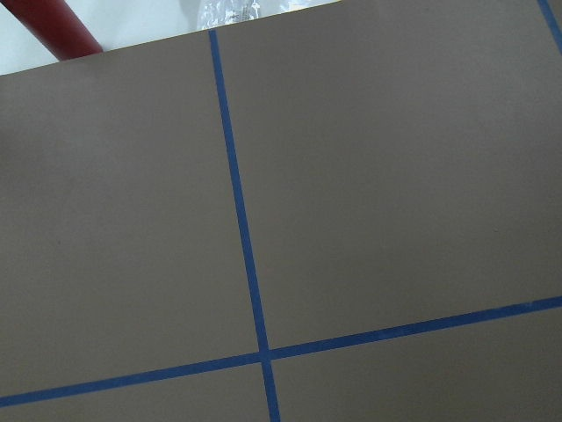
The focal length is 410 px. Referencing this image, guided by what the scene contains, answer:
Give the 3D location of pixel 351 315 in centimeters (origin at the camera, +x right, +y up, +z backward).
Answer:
(7.1, -10.3, -41.6)

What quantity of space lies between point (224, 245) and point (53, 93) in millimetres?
308

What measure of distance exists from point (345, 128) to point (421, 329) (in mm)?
233

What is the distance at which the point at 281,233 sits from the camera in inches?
17.56

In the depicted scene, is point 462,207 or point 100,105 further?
point 100,105

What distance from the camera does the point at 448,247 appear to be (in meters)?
0.43

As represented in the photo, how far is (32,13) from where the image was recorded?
47.3 cm

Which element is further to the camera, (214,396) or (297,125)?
(297,125)

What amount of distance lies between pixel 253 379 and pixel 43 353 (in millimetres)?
226

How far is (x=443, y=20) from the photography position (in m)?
0.50

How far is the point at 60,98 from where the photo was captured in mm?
520

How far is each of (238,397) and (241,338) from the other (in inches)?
2.22

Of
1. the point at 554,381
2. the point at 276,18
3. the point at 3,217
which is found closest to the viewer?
the point at 554,381

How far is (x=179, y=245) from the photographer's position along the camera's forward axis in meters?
0.45

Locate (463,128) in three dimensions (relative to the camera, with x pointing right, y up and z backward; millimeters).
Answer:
(206, 96, -462)

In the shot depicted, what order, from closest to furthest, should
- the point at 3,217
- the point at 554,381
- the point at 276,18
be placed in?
the point at 554,381 < the point at 3,217 < the point at 276,18

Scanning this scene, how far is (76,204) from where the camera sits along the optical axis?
47.7 cm

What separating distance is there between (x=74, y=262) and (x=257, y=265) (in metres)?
0.21

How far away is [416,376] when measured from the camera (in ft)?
1.29

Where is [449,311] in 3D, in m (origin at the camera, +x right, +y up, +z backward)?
(0.167, -0.098, -0.408)

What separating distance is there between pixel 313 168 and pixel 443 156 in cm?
14.4

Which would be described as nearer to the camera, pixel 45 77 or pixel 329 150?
pixel 329 150

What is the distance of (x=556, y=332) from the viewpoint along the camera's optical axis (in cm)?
39.3
